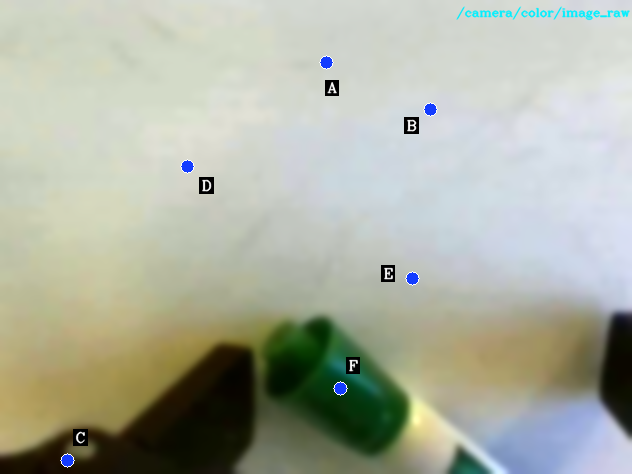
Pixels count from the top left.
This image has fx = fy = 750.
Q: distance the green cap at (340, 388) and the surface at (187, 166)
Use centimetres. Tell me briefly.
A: It comes to 4.8 centimetres.
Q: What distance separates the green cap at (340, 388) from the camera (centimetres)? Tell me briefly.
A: 13.2 centimetres.
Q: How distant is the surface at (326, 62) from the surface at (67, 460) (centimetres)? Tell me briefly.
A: Best guess: 7.9 centimetres.
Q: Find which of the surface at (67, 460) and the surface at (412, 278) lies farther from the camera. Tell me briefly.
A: The more distant is the surface at (412, 278).
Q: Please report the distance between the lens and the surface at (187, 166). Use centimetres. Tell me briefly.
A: Depth: 13.3 centimetres.
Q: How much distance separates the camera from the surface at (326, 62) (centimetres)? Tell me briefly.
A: It's 13.4 centimetres away.
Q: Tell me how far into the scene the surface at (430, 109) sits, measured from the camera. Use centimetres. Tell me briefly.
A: The surface at (430, 109) sits about 14.1 centimetres away.
